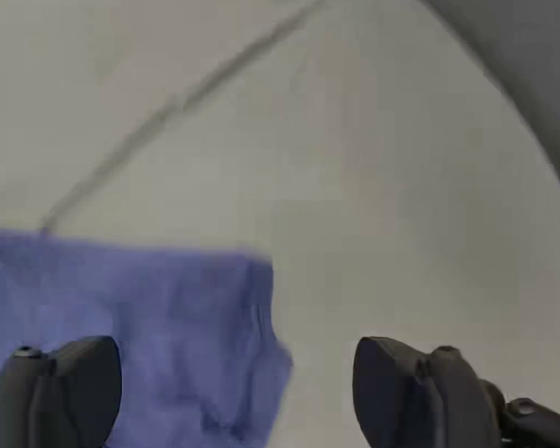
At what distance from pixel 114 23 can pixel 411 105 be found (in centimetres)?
62.4

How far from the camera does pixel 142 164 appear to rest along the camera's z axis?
329 millimetres

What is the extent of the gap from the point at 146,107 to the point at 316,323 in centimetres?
34.4

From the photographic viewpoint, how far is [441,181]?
1.236 ft

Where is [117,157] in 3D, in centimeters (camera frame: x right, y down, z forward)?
(-19.0, -7.7, 32.9)

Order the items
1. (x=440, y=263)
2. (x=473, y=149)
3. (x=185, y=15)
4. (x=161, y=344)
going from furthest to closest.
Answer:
(x=185, y=15), (x=473, y=149), (x=440, y=263), (x=161, y=344)

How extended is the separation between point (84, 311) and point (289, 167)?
261 millimetres

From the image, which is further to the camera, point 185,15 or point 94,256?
point 185,15

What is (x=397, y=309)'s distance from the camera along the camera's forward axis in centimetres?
28.3

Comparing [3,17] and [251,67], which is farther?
[3,17]

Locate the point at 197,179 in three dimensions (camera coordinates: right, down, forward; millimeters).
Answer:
(-88, -48, 328)

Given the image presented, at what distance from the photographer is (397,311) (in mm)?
281

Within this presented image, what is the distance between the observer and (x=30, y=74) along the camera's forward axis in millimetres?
406

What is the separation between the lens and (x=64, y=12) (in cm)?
57.0

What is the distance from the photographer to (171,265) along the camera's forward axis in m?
0.274

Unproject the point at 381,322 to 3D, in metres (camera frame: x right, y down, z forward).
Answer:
(0.094, 0.091, 0.274)

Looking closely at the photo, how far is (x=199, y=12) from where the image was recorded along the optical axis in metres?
0.566

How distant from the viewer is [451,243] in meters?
0.328

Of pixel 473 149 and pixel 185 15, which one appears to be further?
pixel 185 15

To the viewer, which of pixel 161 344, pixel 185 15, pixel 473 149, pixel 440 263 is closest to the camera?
pixel 161 344

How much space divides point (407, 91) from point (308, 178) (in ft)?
0.940

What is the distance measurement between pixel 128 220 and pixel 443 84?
588mm

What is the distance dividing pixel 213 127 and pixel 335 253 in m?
0.214
